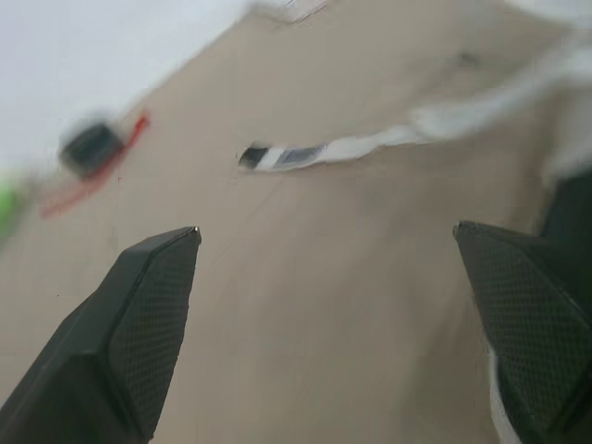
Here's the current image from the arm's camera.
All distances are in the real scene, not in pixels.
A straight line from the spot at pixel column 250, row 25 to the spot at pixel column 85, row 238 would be 44.8 centimeters long.
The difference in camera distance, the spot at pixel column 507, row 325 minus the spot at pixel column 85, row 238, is -21.5 centimeters.
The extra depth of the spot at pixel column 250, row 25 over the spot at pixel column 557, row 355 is 52.0 centimeters.
